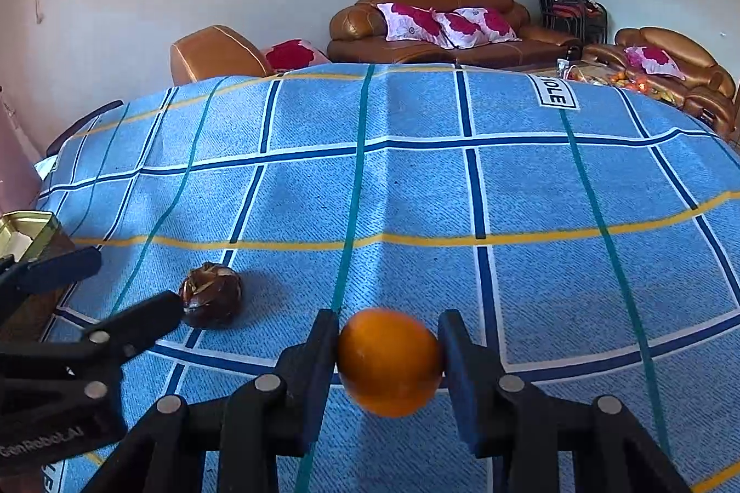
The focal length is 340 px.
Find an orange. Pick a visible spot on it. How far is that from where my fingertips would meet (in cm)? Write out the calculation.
Where the fingertips would meet: pixel (388, 324), depth ≈ 12.9 cm
Orange: pixel (388, 361), depth ≈ 9.6 cm
Forward = object depth - fingertip depth = 9.6 - 12.9 = -3.3 cm
Right of the fingertips ≈ 0.0 cm
Down from the fingertips ≈ 0.2 cm
Distance = √(forward² + right² + down²) = √((-3.3)² + 0.0² + 0.2²) = 3.3 cm
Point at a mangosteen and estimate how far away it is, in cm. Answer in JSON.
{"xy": [210, 293], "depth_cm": 15.2}
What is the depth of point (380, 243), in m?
0.186
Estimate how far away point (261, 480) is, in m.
0.047
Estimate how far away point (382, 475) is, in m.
0.103
